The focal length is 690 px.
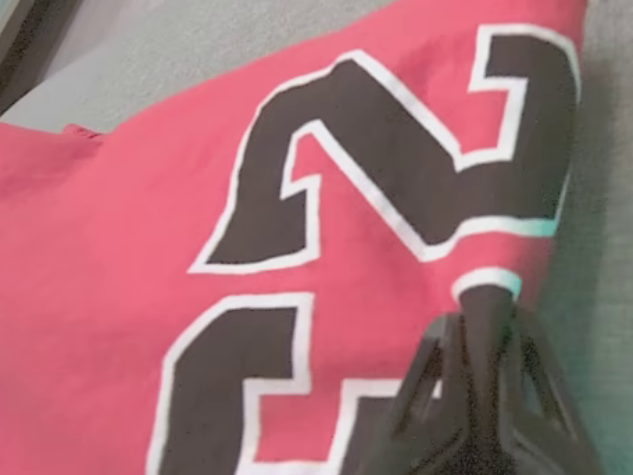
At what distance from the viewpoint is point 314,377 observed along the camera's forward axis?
0.355ft

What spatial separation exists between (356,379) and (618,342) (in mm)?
41

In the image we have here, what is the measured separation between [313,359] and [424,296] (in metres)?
0.020

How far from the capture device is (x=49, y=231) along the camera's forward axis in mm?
182

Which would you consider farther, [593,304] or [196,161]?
[196,161]

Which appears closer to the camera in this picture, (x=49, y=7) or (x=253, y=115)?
(x=253, y=115)

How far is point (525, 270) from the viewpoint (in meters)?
0.094

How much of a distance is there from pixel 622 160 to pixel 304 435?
71 mm

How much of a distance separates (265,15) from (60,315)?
151 mm

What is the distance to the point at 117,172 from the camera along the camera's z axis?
18.2cm

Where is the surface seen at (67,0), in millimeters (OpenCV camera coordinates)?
(-751, -731, 2380)

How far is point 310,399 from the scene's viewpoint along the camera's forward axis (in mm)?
108

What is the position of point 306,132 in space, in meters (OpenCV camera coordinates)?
(-0.001, -0.019, 0.129)

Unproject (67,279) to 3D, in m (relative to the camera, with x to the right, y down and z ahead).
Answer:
(-0.052, 0.009, 0.162)

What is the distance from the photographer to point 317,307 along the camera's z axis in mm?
111

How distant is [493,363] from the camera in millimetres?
85

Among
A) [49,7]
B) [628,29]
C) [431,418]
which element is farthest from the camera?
[49,7]

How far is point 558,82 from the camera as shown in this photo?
105 mm

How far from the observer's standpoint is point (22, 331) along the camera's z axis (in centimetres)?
16.2

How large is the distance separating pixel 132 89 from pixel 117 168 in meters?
0.162

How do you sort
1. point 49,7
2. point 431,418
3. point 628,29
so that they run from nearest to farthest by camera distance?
point 431,418 → point 628,29 → point 49,7

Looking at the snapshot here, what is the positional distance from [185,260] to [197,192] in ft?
0.057

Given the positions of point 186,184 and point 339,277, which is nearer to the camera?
point 339,277
